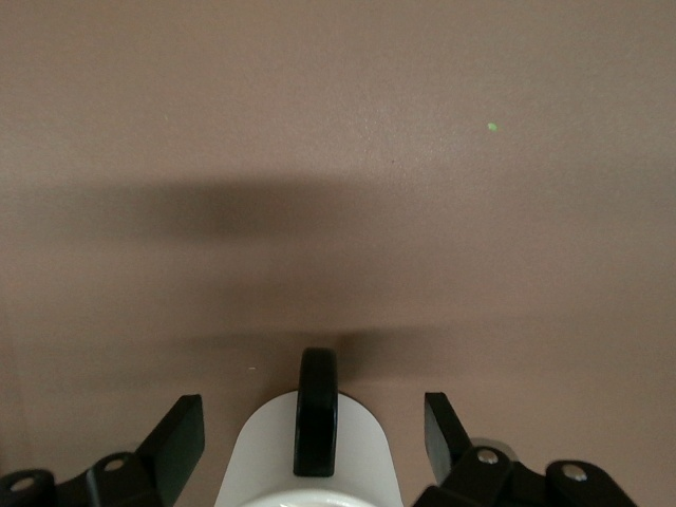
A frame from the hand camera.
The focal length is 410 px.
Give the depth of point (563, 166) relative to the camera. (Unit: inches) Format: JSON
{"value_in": 8.1}
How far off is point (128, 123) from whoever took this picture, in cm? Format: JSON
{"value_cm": 19.7}
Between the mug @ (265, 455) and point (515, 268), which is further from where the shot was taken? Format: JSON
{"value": "point (515, 268)"}
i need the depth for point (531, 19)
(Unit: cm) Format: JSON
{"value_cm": 19.3}
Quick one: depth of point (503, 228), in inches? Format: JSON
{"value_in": 8.4}
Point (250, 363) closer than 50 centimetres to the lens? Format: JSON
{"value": true}
